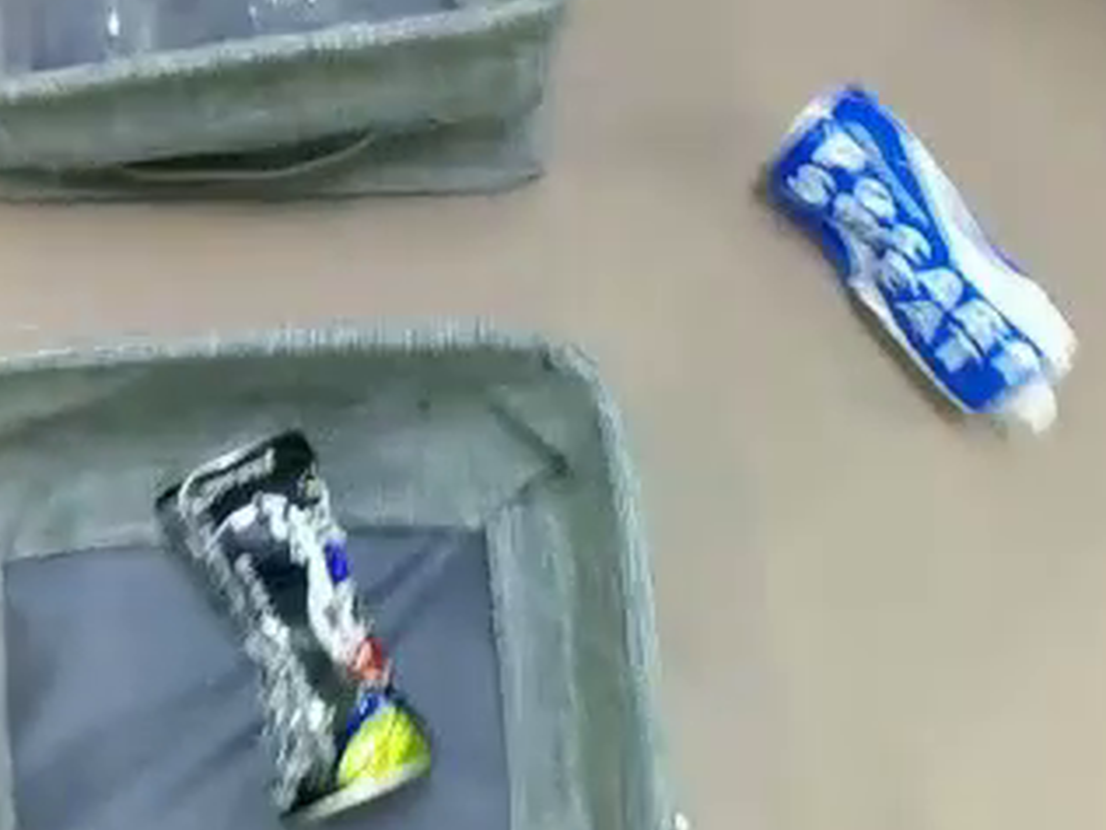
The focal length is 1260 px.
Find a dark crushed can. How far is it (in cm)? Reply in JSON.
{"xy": [253, 527], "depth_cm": 35.5}
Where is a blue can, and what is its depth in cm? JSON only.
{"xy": [859, 176], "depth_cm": 43.0}
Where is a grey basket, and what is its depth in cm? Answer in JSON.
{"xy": [400, 99], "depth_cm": 36.9}
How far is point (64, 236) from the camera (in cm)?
40.6
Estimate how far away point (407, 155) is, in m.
0.432
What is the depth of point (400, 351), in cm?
34.2
